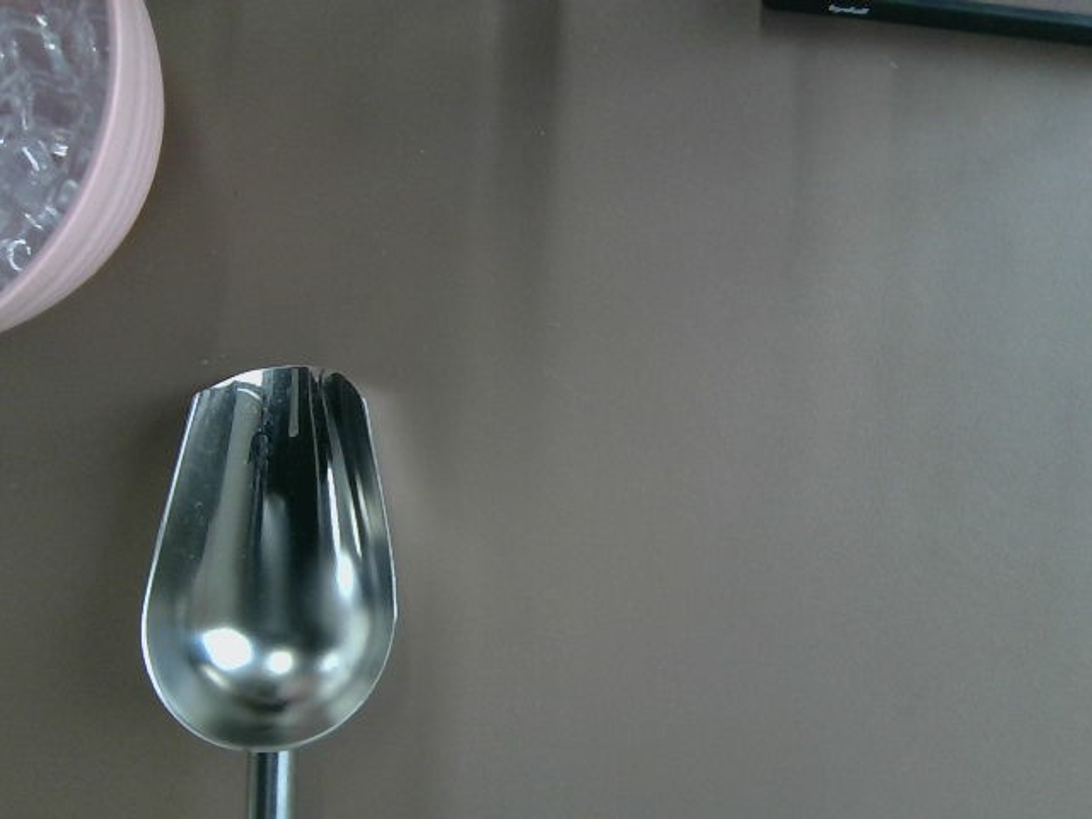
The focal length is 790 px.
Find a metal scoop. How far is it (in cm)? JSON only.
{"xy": [270, 609], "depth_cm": 31.6}
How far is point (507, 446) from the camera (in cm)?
33.8
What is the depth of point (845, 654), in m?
0.343
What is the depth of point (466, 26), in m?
0.329
